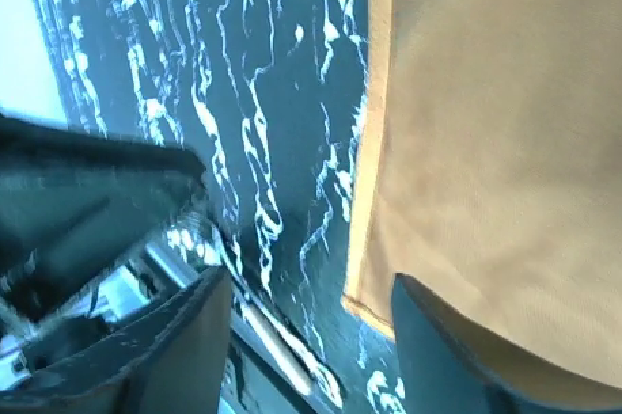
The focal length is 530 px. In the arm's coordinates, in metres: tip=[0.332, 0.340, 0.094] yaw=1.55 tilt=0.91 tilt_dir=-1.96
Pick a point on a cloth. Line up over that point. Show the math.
Cloth: pixel (549, 177)
Going straight down, the gripper lands at: (480, 183)
Offset right in the image ≈ 0.024 m
Offset up in the image ≈ 0.012 m
Image right, in the arm's axes = (cos(yaw), sin(yaw)) = (cos(1.55), sin(1.55)) = (0.021, 1.000)
Image up, in the arm's axes = (-sin(yaw), cos(yaw)) = (-1.000, 0.021)
Move = offset right · image right + offset up · image up = 0.024 · (0.021, 1.000) + 0.012 · (-1.000, 0.021) = (-0.011, 0.024) m
New position = tip + move = (0.332, 0.340) + (-0.011, 0.024) = (0.321, 0.364) m
Distance to move = √((-0.011)² + 0.024²) = 0.026 m
Lined up before the move (within 0.02 m)? 0.026 ≥ 0.02, so no
